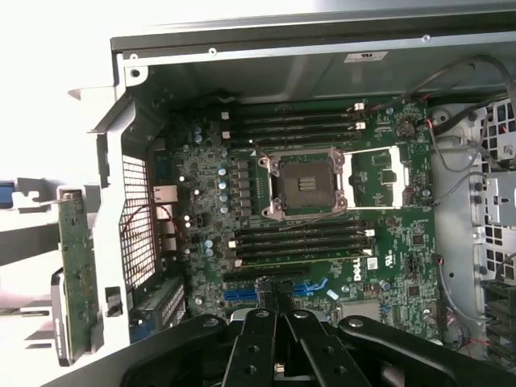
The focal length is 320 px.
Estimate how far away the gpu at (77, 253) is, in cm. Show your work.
True size ≈ 16.3 cm
Edges: (73, 191), (84, 352)
Size in the image = √((84 − 73)² + (352 − 191)²) = 161 px
Distance from the camera = focal length × true size / size in the image = 320 × 16.3 / 161 = 32.4 cm
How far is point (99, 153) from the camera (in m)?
0.216
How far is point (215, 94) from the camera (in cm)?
31.4
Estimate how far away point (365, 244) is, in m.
0.347
